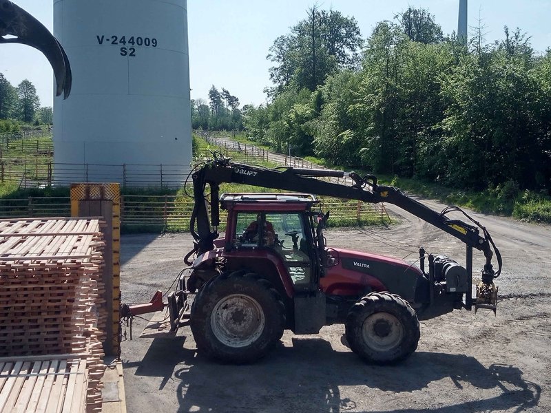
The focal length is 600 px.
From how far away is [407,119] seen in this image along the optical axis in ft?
136

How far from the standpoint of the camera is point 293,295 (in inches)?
377

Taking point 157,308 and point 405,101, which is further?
point 405,101

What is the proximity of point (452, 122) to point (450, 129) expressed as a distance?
2.03 ft

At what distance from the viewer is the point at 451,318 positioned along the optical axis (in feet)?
39.3

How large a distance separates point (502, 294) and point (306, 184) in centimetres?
680

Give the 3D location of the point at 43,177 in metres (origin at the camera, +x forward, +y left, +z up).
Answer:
(33.06, 12.85, 1.58)

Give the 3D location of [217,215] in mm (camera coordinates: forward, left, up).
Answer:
(10633, 1026, -154)

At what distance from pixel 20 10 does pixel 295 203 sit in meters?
5.75

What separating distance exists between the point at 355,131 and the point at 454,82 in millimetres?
14410

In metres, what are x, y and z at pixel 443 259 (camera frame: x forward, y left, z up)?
(10.57, -2.97, -0.95)

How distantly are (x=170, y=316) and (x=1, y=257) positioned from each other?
423 centimetres

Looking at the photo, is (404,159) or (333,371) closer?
(333,371)

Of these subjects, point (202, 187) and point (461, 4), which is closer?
point (202, 187)

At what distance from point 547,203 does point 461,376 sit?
21.1m

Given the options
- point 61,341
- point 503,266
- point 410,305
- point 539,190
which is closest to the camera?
point 61,341

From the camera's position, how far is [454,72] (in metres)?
36.5

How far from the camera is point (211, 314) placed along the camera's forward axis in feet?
30.2

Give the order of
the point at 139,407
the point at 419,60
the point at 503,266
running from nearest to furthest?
the point at 139,407, the point at 503,266, the point at 419,60

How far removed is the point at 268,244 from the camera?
9.52 metres

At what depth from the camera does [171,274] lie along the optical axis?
16828 millimetres

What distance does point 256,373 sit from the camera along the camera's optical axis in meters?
8.97

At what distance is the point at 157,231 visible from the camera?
2488 centimetres
